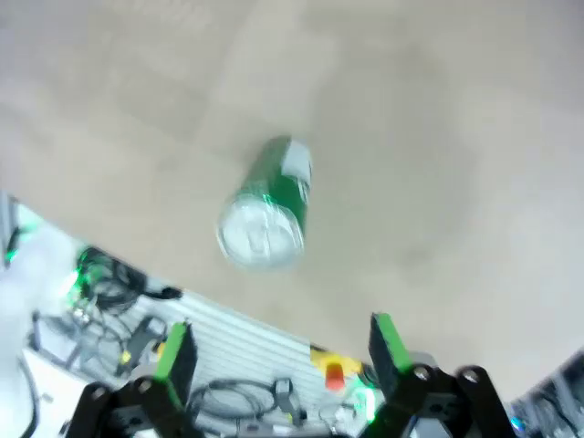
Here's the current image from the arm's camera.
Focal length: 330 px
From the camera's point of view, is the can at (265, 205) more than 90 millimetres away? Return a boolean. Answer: True
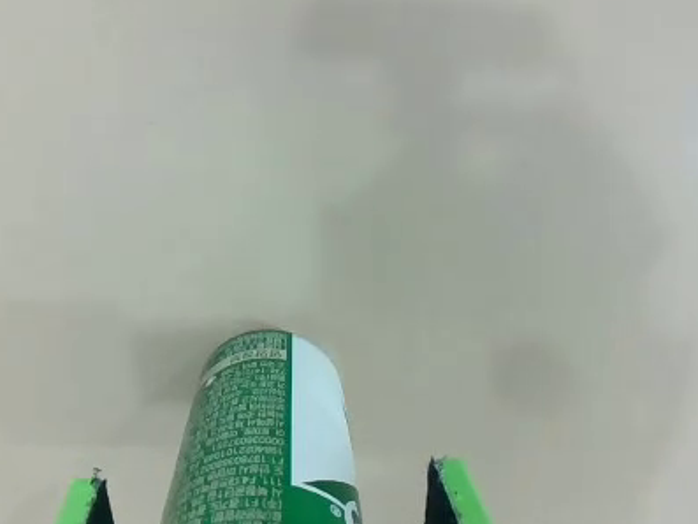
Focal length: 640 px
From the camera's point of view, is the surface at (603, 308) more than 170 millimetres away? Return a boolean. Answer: True
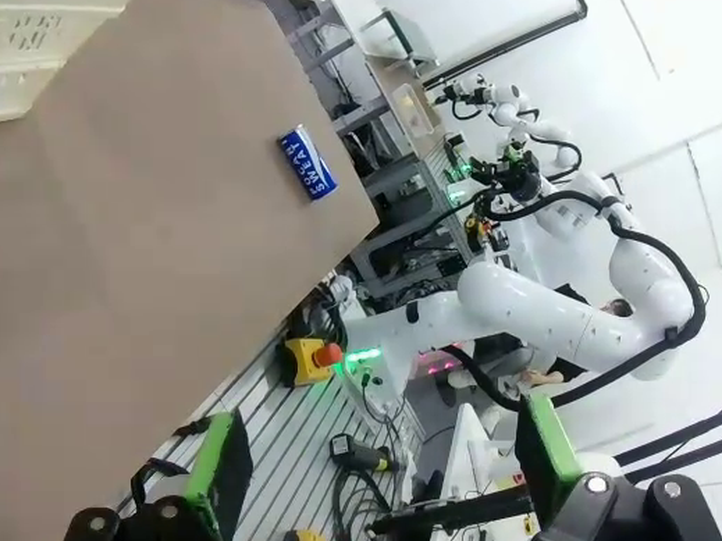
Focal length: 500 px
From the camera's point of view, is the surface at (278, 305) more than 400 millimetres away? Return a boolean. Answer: True
